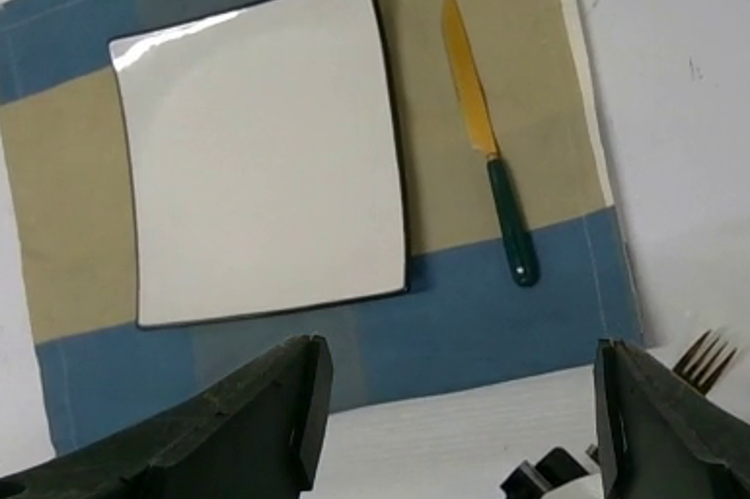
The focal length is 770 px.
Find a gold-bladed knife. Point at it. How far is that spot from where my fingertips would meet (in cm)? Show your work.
Where the fingertips would meet: pixel (458, 356), depth: about 14.9 cm
Gold-bladed knife: pixel (521, 254), depth: about 47.3 cm
Ahead = object depth - fingertip depth = 47.3 - 14.9 = 32.4 cm
Right of the fingertips: about 2.6 cm
Down from the fingertips: about -2.1 cm
Straight-line distance = sqrt(ahead^2 + right^2 + down^2) = sqrt(32.4^2 + 2.6^2 + (-2.1)^2) = 32.6 cm
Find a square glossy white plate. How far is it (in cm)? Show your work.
Pixel: (265, 174)
Opposite edges: (243, 7), (276, 310)
Size in pixels = sqrt((276 - 243)^2 + (310 - 7)^2) = 305 px
Actual size: about 21.5 cm
Distance = focal length * actual size / size in pixels = 770 * 21.5 / 305 = 54.3 cm
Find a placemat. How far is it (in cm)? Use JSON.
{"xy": [464, 330], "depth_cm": 48.4}
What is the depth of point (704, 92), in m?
0.448
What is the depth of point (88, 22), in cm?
58.5
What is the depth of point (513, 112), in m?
0.480
